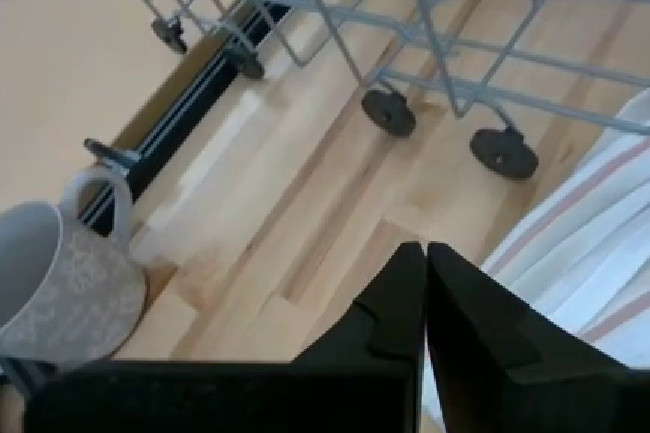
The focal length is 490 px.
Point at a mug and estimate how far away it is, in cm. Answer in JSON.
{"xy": [41, 294], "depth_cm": 29.5}
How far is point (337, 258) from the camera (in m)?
0.342
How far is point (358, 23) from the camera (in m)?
0.463
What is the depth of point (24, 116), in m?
0.603
